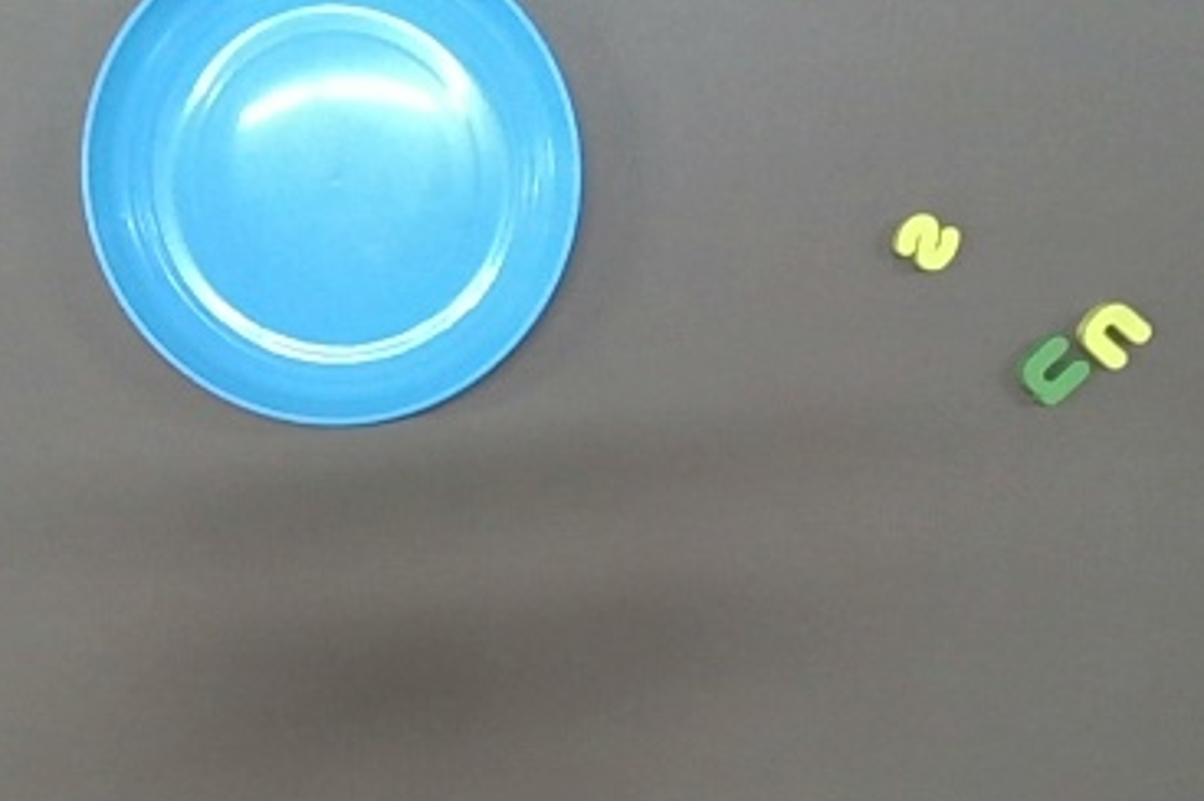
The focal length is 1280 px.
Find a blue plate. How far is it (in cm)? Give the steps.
Position in the image: (332, 162)
Edges: (83, 170), (579, 170)
Apparent size = 579 - 83 = 496 px
Actual size ≈ 19.7 cm
Distance = focal length × actual size / apparent size = 1280 × 19.7 / 496 = 50.8 cm
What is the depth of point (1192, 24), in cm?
51.0
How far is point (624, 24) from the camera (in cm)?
51.3
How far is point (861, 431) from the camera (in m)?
0.544
